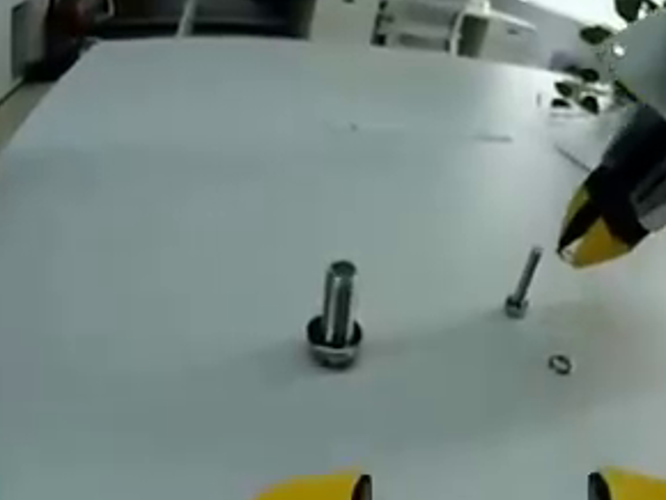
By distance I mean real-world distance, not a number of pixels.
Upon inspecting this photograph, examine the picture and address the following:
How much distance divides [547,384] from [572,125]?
0.740m

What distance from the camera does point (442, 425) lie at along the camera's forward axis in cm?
27.3

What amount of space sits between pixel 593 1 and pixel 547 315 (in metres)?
3.630

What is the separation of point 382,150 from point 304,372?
371 millimetres

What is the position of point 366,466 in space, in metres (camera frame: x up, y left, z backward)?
(-0.118, -0.013, -0.248)

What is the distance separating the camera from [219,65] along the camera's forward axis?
862 mm

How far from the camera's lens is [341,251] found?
1.358 ft

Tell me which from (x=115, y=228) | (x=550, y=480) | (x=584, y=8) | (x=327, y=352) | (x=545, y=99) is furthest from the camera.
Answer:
(x=584, y=8)

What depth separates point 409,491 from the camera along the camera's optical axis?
0.235 metres

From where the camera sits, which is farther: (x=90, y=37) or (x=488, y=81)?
(x=90, y=37)

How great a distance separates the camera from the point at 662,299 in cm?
39.9

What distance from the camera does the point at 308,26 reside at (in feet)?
9.420

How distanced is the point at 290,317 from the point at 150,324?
0.101 m

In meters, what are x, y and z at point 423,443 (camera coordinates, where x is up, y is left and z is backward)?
(-0.112, -0.048, -0.262)

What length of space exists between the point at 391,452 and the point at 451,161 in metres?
0.435

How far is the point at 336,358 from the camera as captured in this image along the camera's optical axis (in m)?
0.301

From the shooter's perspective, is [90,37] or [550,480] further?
[90,37]

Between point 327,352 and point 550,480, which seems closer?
point 550,480

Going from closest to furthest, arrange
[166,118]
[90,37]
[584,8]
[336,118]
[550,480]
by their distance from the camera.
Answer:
1. [550,480]
2. [166,118]
3. [336,118]
4. [584,8]
5. [90,37]

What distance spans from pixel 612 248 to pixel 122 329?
336 millimetres

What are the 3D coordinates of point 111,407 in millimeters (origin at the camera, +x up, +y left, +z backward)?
(-90, 140, -263)

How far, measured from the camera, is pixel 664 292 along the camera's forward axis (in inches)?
16.07

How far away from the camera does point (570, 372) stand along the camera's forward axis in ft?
1.024
